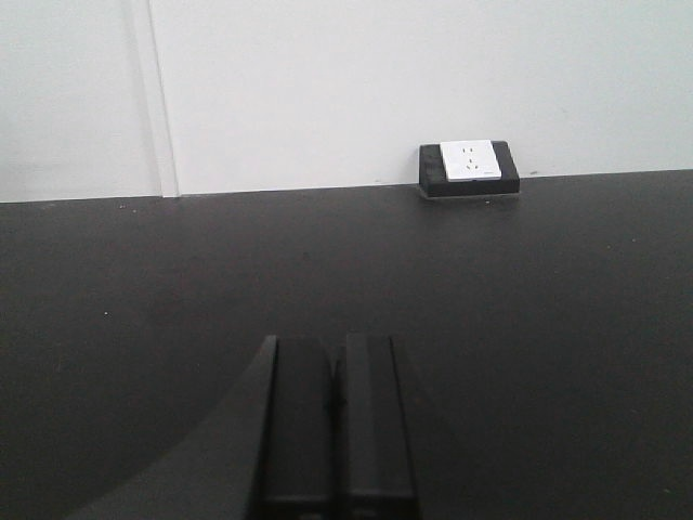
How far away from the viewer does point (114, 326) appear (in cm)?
49.5

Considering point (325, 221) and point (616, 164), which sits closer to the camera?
point (325, 221)

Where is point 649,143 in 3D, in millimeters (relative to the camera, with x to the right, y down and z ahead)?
(529, -156, 908)

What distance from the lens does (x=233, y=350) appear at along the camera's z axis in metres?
0.45

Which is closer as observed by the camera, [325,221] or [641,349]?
[641,349]

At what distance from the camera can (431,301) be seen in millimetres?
517

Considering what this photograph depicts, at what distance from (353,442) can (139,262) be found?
0.60m

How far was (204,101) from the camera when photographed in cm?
85.3

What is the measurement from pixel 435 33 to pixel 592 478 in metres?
0.69

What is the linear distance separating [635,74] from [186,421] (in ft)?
2.80

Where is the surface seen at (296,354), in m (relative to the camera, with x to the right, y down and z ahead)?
(-0.008, 0.024, 0.109)

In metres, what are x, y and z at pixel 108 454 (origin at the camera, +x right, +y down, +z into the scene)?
(-0.142, 0.138, 0.343)

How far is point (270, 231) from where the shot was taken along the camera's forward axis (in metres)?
0.72

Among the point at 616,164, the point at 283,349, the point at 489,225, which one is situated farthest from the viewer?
the point at 616,164

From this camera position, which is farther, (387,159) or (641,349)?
(387,159)

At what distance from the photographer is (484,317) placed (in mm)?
486

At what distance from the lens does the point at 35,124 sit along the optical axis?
2.796 feet

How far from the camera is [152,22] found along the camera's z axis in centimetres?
81.0

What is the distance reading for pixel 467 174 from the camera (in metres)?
0.83

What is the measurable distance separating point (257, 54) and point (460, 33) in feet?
1.03

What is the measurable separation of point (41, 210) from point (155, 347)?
0.50 m

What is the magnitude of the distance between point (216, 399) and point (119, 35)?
2.104ft

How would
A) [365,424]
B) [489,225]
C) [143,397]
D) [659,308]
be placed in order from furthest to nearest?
[489,225] → [659,308] → [143,397] → [365,424]
